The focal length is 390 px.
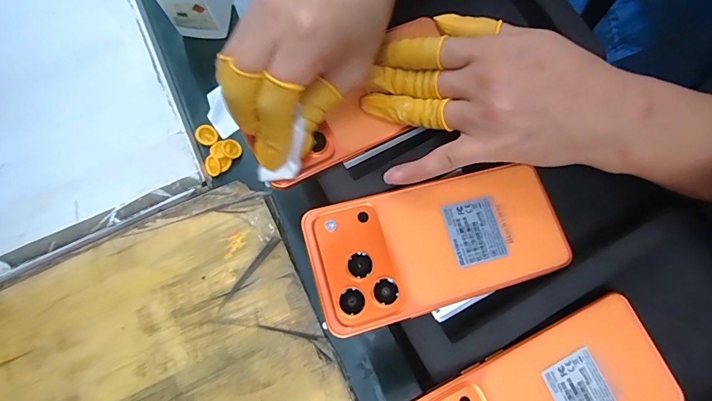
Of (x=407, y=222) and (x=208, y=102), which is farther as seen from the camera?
(x=208, y=102)

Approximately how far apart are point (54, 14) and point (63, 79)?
3.55 inches

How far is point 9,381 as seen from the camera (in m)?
0.353

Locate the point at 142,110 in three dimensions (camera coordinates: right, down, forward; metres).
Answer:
(-0.221, -0.092, 0.402)

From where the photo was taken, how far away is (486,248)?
24.4cm

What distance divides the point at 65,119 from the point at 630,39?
66.3 cm

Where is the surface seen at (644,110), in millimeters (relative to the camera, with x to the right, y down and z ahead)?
(152, -47, 205)

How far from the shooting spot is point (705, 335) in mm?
241

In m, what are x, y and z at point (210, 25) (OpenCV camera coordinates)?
(-0.154, -0.184, 0.411)

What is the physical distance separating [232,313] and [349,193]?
0.184 m

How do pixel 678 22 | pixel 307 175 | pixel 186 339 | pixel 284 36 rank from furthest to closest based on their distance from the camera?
pixel 678 22, pixel 186 339, pixel 307 175, pixel 284 36

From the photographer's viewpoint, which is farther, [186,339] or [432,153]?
[186,339]

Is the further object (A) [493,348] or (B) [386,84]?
(B) [386,84]

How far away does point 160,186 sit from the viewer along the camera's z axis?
37.5 centimetres

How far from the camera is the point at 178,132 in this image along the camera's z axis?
0.390 meters

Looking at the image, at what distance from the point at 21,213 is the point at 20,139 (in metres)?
0.080

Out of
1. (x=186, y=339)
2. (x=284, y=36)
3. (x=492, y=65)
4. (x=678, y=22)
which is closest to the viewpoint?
(x=284, y=36)

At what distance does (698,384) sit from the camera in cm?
23.6

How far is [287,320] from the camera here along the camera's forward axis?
1.153 feet

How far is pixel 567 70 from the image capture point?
0.213m

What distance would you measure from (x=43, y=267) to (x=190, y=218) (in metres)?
0.144

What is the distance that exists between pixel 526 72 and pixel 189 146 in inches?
12.14

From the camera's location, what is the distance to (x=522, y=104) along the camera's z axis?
21.1 centimetres
